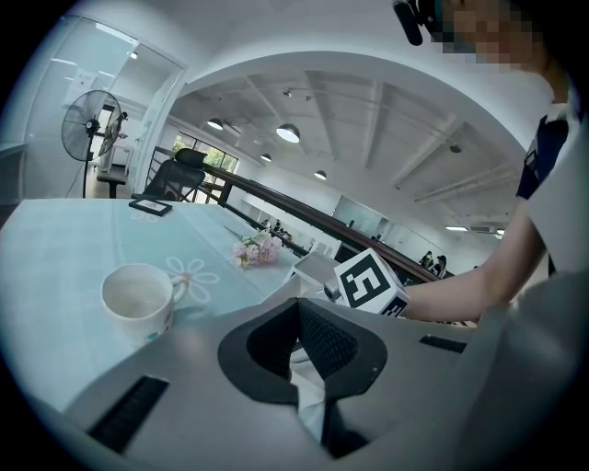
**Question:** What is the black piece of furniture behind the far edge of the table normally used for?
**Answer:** Sitting on

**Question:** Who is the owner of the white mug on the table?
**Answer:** The photo does not show who owns the mug.

**Question:** what depth is the point at (202, 117) at
**Answer:** I'd estimate 3488 mm.

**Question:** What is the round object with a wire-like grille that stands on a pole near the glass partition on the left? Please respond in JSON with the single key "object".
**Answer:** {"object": "fan"}

**Question:** Can you tell how far the spot located at (314, 269) is from the camera?
**Answer:** 448 mm, roughly.

**Question:** The point at (389, 298) is how far from the camera?
**Answer:** Somewhere near 115 mm.

**Question:** What's the distance from my viewpoint to the point at (393, 204)?
**Answer:** The camera is 5008 mm from the point at (393, 204).

